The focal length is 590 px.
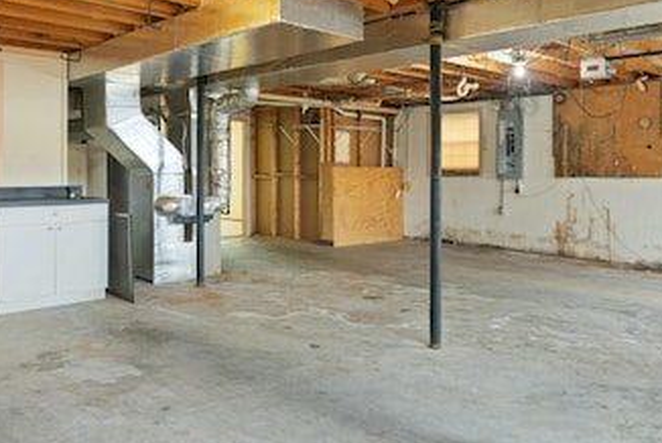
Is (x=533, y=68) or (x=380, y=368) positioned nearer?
(x=380, y=368)

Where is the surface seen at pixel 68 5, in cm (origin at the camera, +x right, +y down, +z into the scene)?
(-174, -144, 387)

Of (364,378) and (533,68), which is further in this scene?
(533,68)

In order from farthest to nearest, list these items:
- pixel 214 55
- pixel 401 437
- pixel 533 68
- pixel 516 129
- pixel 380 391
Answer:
pixel 516 129
pixel 533 68
pixel 214 55
pixel 380 391
pixel 401 437

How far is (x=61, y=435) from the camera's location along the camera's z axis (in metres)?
2.59

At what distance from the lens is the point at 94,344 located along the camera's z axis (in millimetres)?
3892

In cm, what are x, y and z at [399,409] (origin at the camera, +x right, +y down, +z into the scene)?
(32, 87, 284)

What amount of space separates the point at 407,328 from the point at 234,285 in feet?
6.86

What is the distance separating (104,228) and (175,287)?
0.88 metres

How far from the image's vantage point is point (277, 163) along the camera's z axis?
9471mm

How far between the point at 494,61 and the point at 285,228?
467 centimetres

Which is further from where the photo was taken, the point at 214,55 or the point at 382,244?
the point at 382,244

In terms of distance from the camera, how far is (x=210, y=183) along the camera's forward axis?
6241 mm

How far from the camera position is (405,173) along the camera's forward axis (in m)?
9.34

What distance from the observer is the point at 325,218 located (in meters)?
8.70

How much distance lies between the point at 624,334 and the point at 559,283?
1.80 meters

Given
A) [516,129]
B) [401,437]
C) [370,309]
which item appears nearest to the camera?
[401,437]

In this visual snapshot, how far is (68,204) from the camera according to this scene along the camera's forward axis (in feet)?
16.3

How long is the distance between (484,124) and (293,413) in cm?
642

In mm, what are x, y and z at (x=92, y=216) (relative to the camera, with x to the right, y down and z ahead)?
(-2034, -59, 5129)

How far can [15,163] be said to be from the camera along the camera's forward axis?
17.1 feet

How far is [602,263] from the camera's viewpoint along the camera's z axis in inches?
281

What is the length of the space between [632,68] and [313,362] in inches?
190
